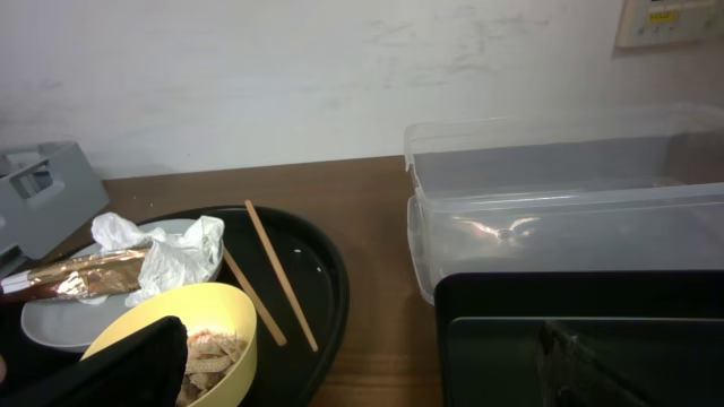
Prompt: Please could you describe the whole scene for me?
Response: On a brown table by a whitish wall, a round black tray holds a yellow bowl with some food scraps, a grey dish with crumpled white tissue and a shiny wrapper, and a pair of wooden chopsticks. To the right are a clear plastic container and a black bin, and a grey plastic object sits at the left. Dark gripper parts appear along the bottom of the view.

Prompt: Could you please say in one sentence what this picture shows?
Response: It shows a brown table against a pale wall, holding a round black tray of used dishes and chopsticks beside some plastic containers.

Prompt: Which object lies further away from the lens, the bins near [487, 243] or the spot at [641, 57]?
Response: the spot at [641, 57]

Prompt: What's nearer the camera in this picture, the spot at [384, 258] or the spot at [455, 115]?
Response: the spot at [384, 258]

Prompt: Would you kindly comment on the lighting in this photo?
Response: The lighting is rather dim, and the dark objects in the foreground show little detail.

